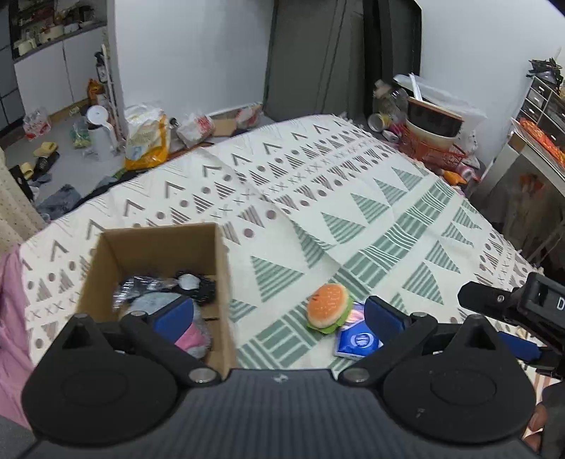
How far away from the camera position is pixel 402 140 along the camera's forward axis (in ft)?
2.026

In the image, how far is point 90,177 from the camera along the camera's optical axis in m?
1.074

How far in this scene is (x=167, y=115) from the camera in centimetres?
120.3

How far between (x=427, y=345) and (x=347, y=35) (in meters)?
1.321

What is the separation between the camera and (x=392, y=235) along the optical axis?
417 millimetres

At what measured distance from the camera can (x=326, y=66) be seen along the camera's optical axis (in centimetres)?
111.9

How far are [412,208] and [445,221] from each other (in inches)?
3.04

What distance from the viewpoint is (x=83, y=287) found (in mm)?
214

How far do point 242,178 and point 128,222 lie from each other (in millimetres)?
210

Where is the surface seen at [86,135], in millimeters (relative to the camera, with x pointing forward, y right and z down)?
(1207, -1189, -613)

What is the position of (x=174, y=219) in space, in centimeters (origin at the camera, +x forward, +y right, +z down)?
(40.4, -17.0, -2.5)

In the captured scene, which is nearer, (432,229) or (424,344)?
(424,344)

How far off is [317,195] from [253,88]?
4.389 ft

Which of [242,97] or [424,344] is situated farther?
[242,97]

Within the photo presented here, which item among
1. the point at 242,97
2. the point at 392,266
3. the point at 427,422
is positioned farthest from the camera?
the point at 242,97

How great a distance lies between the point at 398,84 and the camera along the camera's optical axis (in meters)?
0.638

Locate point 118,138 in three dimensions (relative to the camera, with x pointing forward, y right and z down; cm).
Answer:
(116.9, -87.7, -52.8)

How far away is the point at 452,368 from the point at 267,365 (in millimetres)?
247

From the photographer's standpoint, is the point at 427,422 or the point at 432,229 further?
the point at 432,229

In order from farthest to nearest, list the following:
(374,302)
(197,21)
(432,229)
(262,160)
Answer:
(197,21)
(262,160)
(432,229)
(374,302)

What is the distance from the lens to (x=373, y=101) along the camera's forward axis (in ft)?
2.356

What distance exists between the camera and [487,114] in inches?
25.61

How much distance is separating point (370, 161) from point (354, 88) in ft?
1.019
